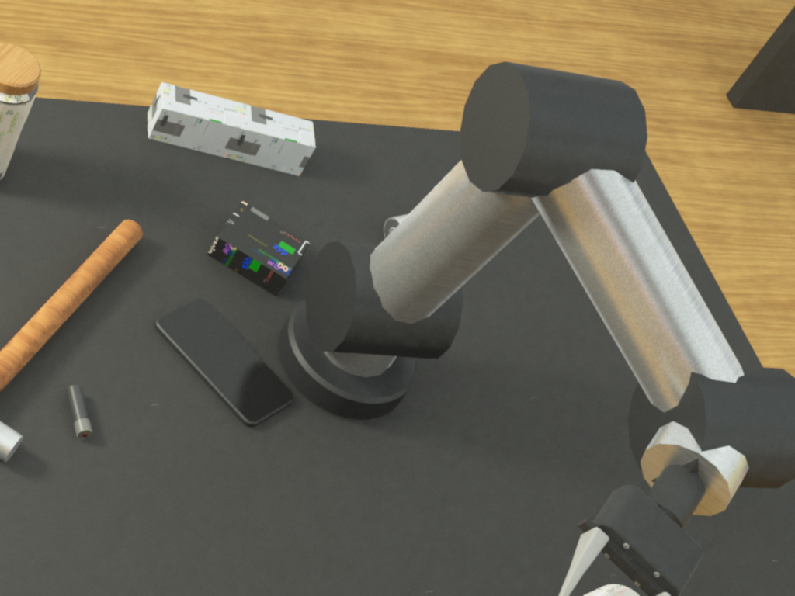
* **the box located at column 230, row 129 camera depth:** 1.8 m
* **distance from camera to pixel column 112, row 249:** 1.7 m
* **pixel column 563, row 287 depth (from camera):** 2.0 m
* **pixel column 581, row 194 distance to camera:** 1.4 m
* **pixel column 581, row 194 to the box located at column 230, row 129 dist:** 0.6 m
